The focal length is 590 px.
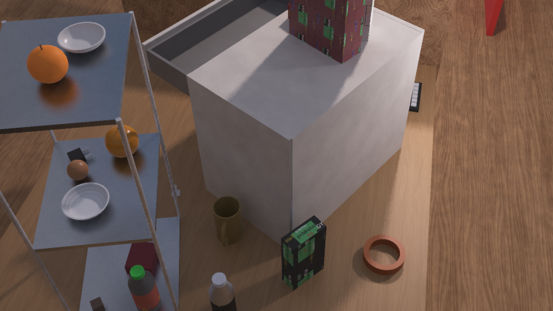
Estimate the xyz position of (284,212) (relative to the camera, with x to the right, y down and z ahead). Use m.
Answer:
(0.019, 0.133, 1.362)

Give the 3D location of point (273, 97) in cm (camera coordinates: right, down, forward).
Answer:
(-0.6, -12.5, 125.9)

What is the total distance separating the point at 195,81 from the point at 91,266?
0.537 m

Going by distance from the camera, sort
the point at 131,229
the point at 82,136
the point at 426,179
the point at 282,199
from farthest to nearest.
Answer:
the point at 82,136 → the point at 426,179 → the point at 282,199 → the point at 131,229

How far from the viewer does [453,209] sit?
2347 millimetres

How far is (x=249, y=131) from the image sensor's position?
4.142ft

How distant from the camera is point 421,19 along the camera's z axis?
1.833 m

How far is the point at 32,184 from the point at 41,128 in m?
1.750

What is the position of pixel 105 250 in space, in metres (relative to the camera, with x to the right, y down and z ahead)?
(-0.429, 0.238, 1.470)

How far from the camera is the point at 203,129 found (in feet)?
4.632

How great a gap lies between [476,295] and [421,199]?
2.353 feet

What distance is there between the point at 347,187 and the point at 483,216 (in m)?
1.024

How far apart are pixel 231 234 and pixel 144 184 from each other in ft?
1.079

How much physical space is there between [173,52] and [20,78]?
1.908 ft

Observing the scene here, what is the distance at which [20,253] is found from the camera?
1481 mm

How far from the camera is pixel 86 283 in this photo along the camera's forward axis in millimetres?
1407

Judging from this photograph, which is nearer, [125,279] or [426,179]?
[125,279]

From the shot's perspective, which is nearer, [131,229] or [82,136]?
[131,229]

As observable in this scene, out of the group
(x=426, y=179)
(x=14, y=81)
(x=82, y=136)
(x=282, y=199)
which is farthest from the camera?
(x=82, y=136)

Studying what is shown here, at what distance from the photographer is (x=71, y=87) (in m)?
0.936

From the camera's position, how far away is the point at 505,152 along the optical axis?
8.362 ft

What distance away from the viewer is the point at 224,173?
4.826 feet

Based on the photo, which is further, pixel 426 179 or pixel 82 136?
pixel 82 136
